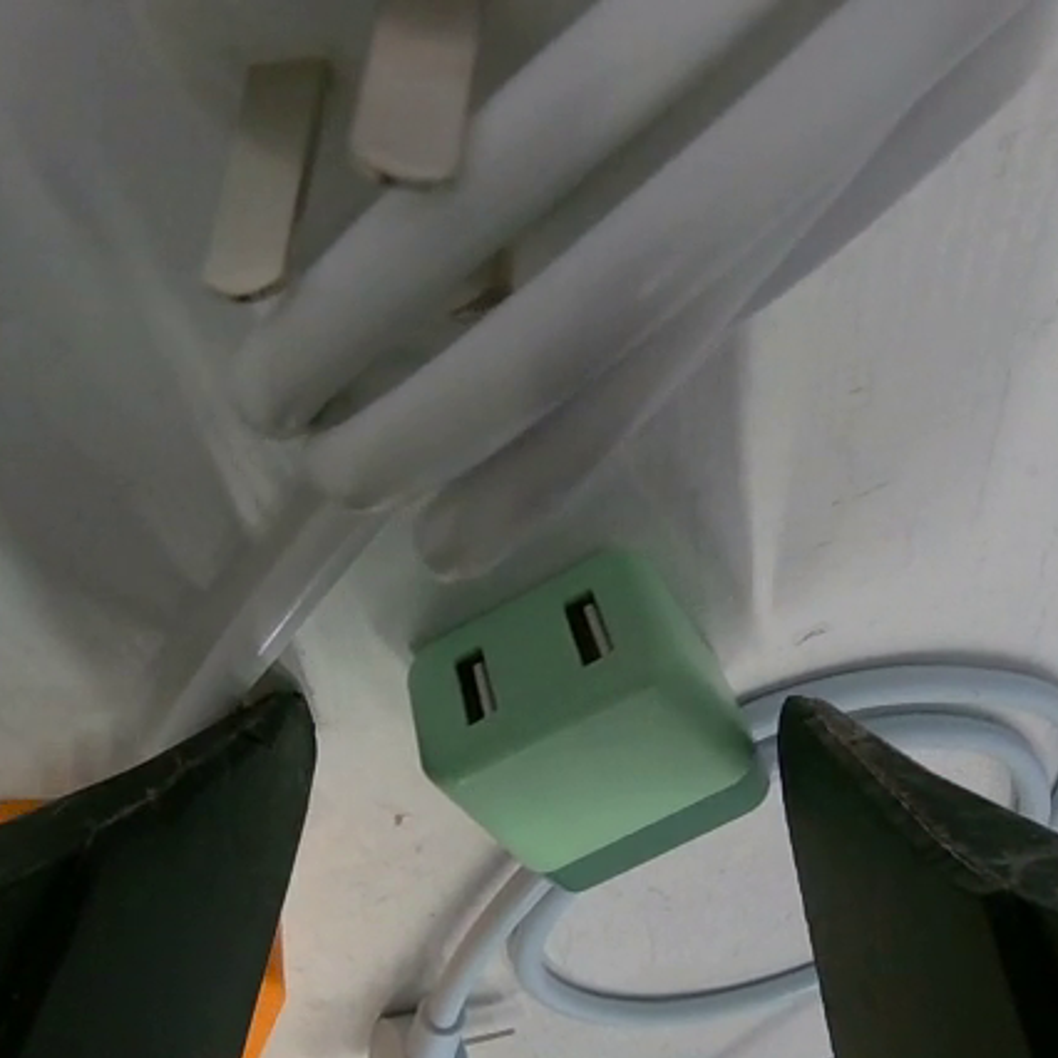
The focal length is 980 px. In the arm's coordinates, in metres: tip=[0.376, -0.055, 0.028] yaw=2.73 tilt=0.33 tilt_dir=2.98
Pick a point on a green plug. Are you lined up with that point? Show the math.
Green plug: pixel (589, 716)
Spot straight below the gripper: (540, 714)
Gap right in the picture ≈ 0.003 m
Gap up in the picture ≈ 0.018 m
Picture right, in the arm's axes = (cos(yaw), sin(yaw)) = (cos(2.73), sin(2.73)) = (-0.916, 0.400)
Picture up, in the arm's axes = (-sin(yaw), cos(yaw)) = (-0.400, -0.916)
Move = gap right × picture right + gap up × picture up = 0.003 × (-0.916, 0.400) + 0.018 × (-0.400, -0.916) = (-0.010, -0.015) m
New position = tip + move = (0.376, -0.055) + (-0.010, -0.015) = (0.366, -0.070) m
Distance to move = √((-0.010)² + (-0.015)²) = 0.018 m
Lined up (within 0.02 m)? 0.018 < 0.02, so yes
